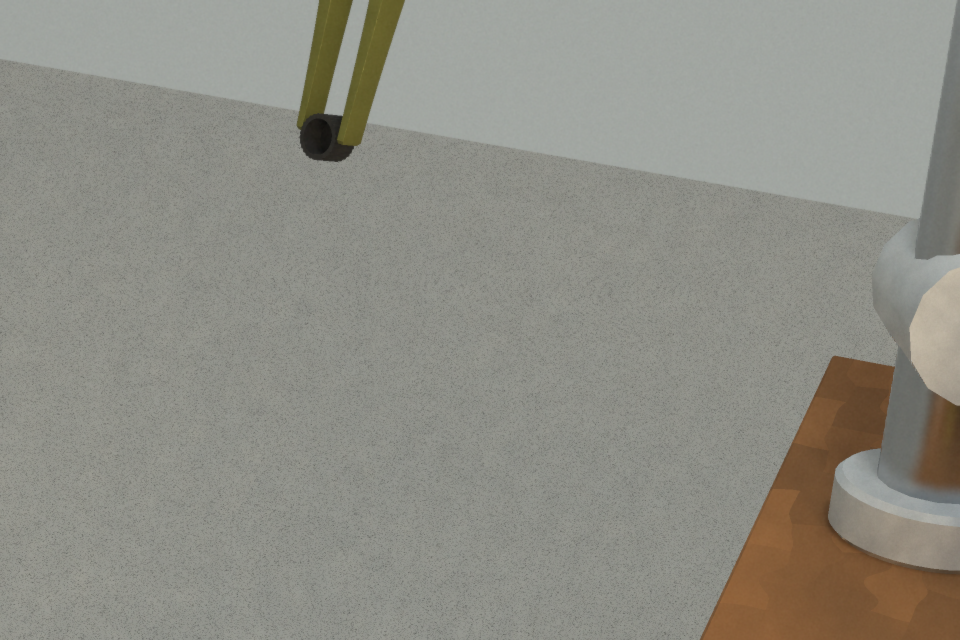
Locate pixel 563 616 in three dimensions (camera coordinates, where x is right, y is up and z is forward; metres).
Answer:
(0.109, -0.387, 3.455)

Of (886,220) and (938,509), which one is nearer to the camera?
(938,509)

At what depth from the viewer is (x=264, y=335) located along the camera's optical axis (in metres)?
4.392

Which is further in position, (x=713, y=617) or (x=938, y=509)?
(x=938, y=509)

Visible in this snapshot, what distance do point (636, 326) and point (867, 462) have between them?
3091mm

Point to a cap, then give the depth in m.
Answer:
[323, 138], 1.467 m

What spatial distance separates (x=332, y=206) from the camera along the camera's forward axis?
517.2 cm

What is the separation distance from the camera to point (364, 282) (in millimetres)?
4729

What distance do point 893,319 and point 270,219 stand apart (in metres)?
3.591

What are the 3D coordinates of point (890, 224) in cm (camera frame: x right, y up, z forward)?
(85.4, 19.9, 550.8)

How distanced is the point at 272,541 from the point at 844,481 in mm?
2110

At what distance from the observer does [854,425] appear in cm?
173.7

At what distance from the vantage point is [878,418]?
1756mm

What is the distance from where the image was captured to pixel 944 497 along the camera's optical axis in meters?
1.520

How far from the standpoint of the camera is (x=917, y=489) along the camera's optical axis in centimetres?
152.3

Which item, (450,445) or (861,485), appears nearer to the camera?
(861,485)

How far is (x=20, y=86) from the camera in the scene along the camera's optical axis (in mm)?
5801

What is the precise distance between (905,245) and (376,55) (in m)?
0.332
